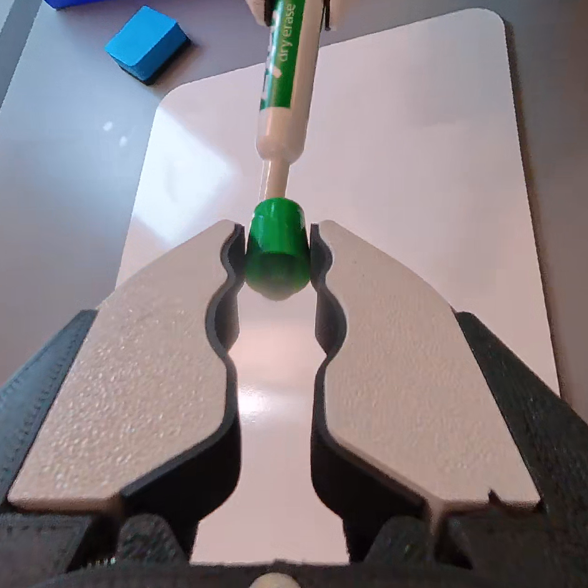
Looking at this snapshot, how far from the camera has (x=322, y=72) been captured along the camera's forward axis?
31.0 cm

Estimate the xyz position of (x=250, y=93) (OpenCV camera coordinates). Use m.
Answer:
(-0.029, -0.136, 0.326)

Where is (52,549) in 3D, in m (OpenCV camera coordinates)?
(-0.028, 0.029, 0.059)

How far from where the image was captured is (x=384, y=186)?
26.3cm

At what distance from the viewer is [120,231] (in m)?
0.323

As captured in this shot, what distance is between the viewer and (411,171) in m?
0.261

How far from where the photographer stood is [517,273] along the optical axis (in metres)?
0.223

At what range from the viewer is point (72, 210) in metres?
0.347

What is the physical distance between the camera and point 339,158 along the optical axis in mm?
280

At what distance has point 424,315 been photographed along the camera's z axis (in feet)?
0.315

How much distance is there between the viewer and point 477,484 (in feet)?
0.224

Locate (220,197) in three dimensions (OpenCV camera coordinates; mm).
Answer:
(-45, -61, 301)
